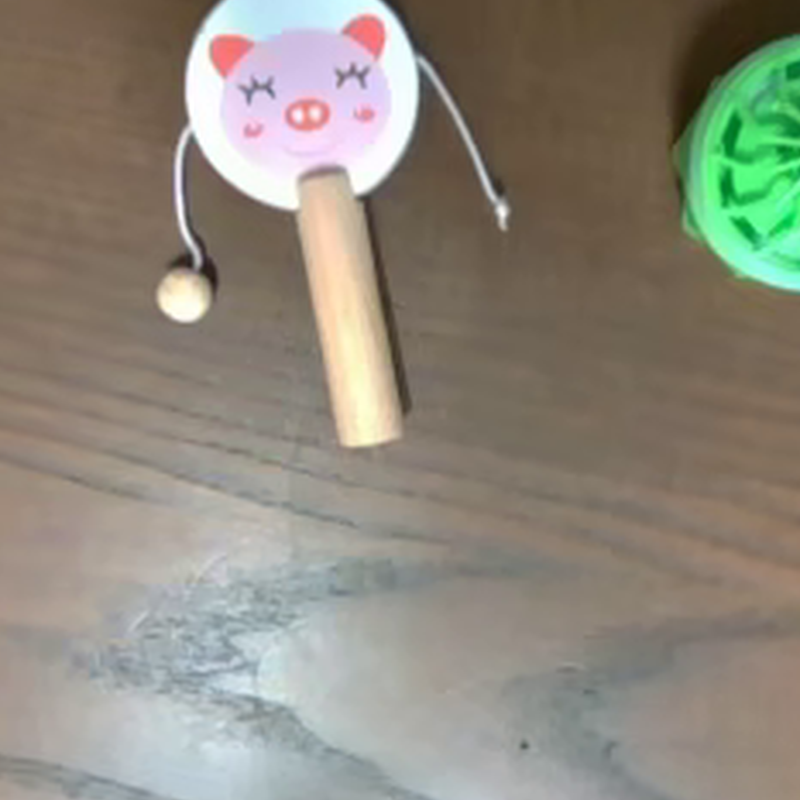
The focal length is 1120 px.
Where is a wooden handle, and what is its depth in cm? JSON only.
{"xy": [334, 228], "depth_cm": 23.8}
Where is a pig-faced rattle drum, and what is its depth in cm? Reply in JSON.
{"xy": [303, 87], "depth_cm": 23.7}
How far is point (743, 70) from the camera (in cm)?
22.6
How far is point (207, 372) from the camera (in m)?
0.257
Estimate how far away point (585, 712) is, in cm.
27.2
